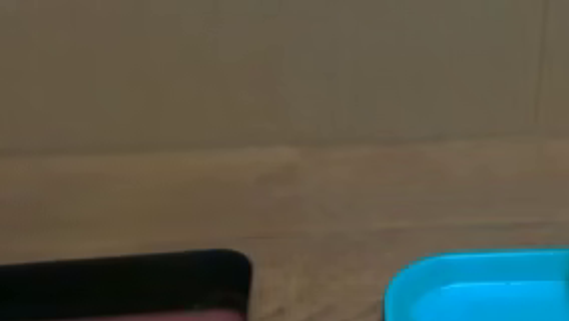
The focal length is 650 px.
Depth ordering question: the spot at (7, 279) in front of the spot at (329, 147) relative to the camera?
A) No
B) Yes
B)
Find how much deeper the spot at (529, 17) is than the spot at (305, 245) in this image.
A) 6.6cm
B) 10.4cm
B)
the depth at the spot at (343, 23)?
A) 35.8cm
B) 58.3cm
B)
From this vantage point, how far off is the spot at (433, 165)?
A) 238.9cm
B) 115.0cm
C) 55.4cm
C)
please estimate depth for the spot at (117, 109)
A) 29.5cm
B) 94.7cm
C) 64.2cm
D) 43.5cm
C)
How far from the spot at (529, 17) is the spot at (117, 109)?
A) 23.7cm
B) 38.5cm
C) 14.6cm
B)
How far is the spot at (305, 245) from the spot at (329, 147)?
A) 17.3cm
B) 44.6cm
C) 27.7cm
A)
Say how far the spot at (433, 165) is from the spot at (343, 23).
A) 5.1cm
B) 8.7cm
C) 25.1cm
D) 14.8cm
D)
